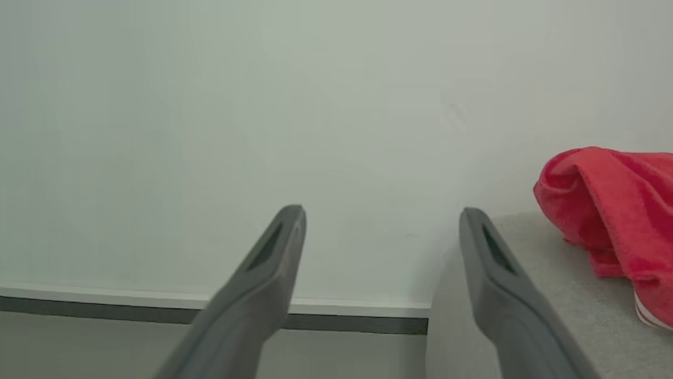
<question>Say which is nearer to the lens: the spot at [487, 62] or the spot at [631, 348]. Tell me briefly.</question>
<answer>The spot at [631, 348] sits closer.</answer>
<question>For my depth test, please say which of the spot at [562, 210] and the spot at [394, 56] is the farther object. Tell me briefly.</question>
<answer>The spot at [394, 56] is the farther one.</answer>
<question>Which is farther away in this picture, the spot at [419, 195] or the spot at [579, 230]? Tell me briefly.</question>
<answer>That's the spot at [419, 195].</answer>
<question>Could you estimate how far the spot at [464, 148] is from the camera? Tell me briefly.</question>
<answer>56.2 cm from the camera.</answer>
